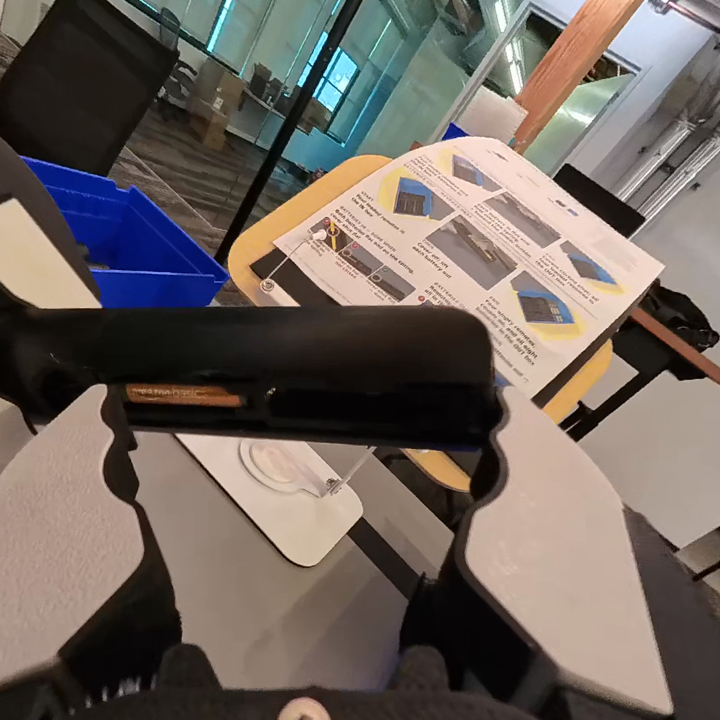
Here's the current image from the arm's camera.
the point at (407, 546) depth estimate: 554mm
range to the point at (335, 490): 503mm
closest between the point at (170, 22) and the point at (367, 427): The point at (367, 427)
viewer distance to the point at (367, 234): 487mm
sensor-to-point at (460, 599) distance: 68mm
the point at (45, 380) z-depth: 124mm
